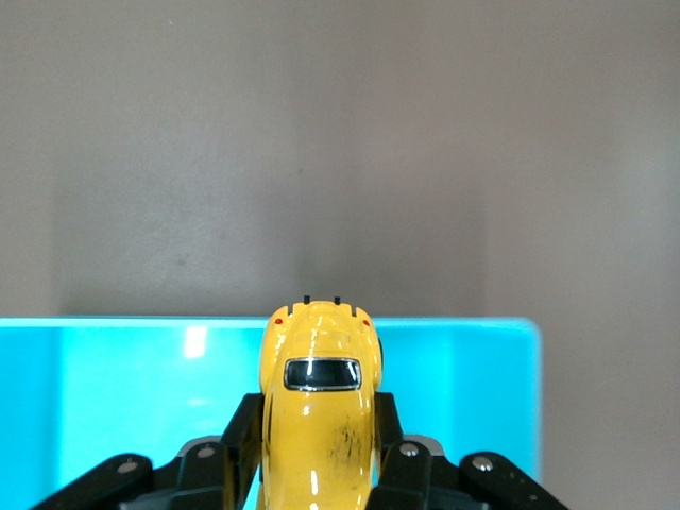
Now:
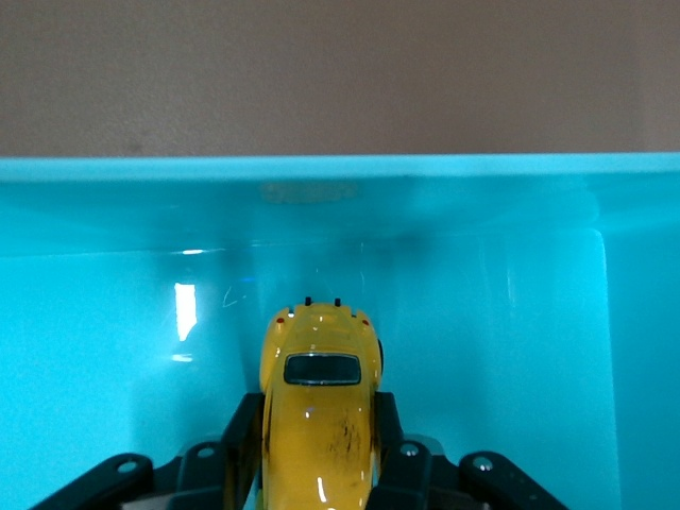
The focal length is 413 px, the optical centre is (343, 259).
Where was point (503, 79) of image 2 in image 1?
[395, 228]
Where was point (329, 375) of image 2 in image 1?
moved
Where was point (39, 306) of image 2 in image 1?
[126, 346]
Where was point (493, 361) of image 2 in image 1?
hidden
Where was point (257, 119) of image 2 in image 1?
[248, 250]
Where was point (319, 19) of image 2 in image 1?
[288, 194]
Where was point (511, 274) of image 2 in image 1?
[390, 343]
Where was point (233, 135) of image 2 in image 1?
[234, 258]
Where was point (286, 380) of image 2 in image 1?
moved
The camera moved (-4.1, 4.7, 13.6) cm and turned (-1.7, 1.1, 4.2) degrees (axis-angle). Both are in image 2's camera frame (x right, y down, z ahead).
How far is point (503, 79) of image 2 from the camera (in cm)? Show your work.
Same point in image 1: (395, 228)
Lens distortion: small
Without the rotation = (395, 228) rotated by (1.7, -1.1, -4.2) degrees = (384, 212)
Shift in y = 212 - 79 = 133 px
Pixels from centre = 212 - 259 = -47 px
Depth = (focal length * move down - pixels from centre * move ahead) / shift = (413 * 4.7 - (-47) * 13.6) / 133 = (1941.1 - (-639.2)) / 133 = 2580.3 / 133 = 19.4 cm
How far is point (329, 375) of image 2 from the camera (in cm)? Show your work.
Same point in image 1: it moved, so can't triangulate
Depth ≈ 13.8 cm
